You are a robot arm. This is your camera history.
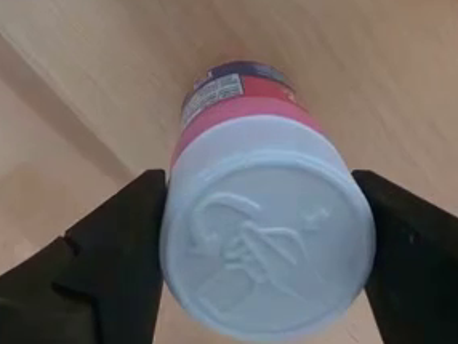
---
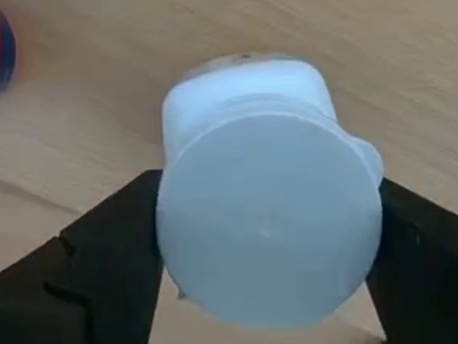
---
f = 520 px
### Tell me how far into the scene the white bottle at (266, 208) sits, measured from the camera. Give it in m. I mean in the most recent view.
0.087

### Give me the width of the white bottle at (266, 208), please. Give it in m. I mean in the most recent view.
0.037

